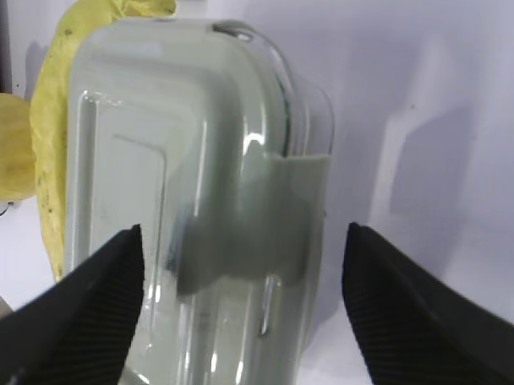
In its own frame, the gripper should go toward the banana at (97, 9) by 7 cm left and 6 cm up.
The forward distance from the fingertips along the tool axis to the banana at (97, 9) is 11 cm.
